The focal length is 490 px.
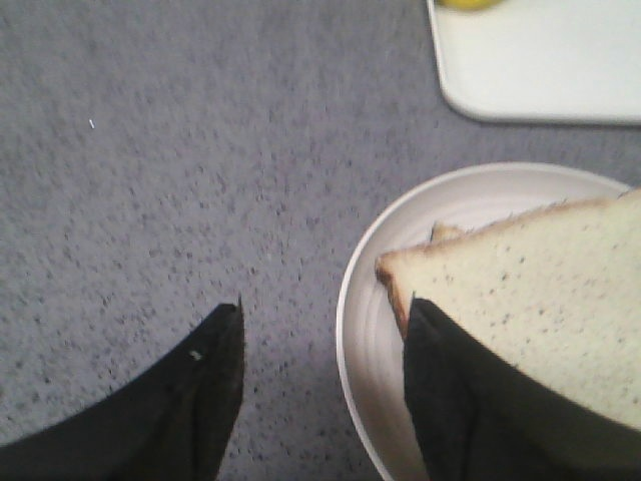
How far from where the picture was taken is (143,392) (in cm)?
7.7

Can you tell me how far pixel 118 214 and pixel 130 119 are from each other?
77mm

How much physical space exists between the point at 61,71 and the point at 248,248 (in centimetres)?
20.5

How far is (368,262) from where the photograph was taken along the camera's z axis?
24.4 cm

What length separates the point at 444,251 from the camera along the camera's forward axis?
8.51 inches

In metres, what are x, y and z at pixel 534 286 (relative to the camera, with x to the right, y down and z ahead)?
(0.087, 0.028, 0.203)

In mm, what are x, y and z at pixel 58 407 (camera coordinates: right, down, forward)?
(-119, 86, 225)

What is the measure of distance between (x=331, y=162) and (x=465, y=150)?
3.36 inches

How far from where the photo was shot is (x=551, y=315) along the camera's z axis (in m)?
0.197

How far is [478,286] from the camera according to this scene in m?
0.207

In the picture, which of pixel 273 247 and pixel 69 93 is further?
pixel 69 93

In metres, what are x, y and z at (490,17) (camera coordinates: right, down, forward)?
(0.132, -0.156, 0.386)

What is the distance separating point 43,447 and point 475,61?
355 millimetres

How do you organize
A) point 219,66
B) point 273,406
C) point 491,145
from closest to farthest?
point 273,406 < point 491,145 < point 219,66

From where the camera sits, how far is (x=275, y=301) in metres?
0.255

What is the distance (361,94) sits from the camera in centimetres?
33.9

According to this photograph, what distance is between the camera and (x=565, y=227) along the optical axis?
8.39 inches

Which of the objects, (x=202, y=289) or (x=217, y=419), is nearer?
(x=217, y=419)

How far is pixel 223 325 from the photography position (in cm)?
10.4

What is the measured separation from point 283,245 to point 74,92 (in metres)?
0.192

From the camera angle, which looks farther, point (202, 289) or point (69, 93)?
point (69, 93)

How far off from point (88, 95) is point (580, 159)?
324 mm

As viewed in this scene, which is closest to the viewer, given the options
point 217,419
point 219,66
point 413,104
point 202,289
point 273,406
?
point 217,419
